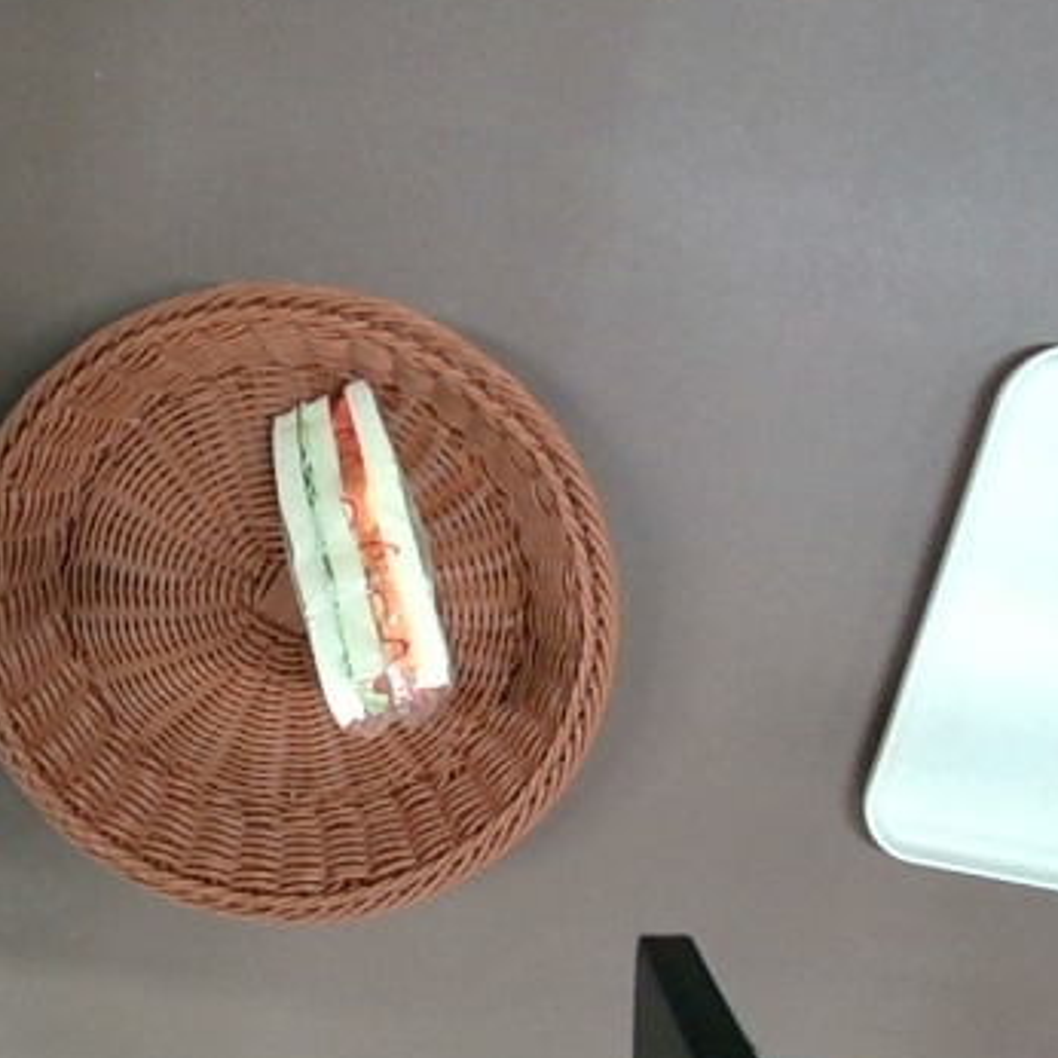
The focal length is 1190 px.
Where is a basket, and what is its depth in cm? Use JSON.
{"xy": [117, 637], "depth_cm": 57.0}
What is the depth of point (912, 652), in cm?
57.9
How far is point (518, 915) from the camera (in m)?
0.624
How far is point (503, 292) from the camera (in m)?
0.539
